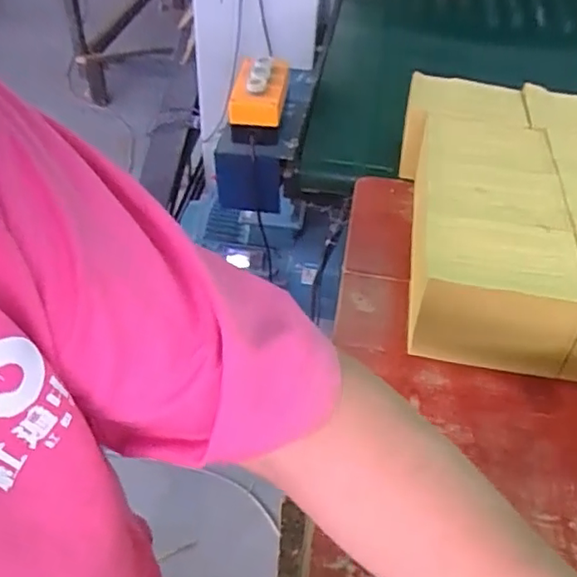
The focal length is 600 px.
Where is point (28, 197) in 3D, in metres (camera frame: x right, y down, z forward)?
(-0.089, -0.031, 0.210)

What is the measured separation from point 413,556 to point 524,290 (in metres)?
0.349

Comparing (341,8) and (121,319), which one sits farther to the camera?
(341,8)

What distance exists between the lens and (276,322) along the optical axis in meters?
0.299

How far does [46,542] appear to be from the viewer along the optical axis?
0.228m

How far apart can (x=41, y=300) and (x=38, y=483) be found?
0.069 metres

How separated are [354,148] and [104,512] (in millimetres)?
745

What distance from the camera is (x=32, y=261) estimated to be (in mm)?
211

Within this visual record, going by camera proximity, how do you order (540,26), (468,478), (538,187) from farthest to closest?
(540,26) → (538,187) → (468,478)

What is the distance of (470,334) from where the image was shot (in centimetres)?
59.8

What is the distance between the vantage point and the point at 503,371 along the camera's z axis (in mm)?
638

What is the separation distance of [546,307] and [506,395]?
4.21 inches

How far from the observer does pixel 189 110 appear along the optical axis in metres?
1.610

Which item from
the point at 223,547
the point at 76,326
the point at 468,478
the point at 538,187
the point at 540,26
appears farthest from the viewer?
the point at 540,26

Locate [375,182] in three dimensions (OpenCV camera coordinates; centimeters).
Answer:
(12.7, -15.4, 88.2)

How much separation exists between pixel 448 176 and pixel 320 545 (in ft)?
1.459

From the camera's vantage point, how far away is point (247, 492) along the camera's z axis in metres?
1.400

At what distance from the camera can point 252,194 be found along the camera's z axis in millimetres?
925

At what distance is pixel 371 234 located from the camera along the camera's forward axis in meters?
0.807

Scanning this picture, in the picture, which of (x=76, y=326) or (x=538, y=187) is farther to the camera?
(x=538, y=187)

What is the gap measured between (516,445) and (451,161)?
1.156ft

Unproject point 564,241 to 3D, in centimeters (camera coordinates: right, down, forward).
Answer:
(29.0, -5.0, 63.0)

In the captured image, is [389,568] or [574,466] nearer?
[389,568]
